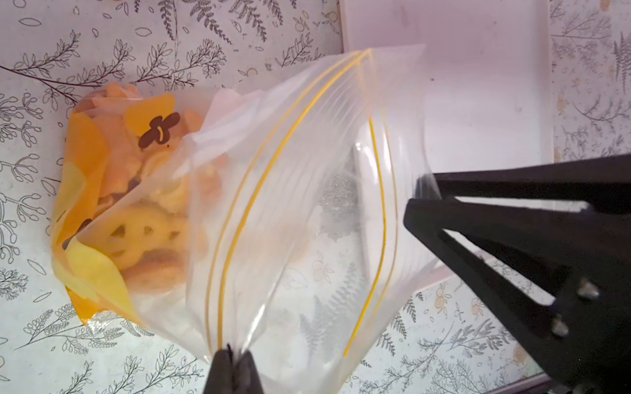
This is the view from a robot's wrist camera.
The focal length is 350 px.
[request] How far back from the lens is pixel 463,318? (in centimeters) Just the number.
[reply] 42.3
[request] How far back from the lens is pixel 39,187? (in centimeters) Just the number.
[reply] 18.4
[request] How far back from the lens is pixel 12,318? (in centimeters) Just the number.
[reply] 18.5
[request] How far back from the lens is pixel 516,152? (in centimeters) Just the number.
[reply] 43.4
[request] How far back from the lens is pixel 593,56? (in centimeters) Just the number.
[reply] 50.3
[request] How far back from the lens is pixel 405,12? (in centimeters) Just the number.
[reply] 32.8
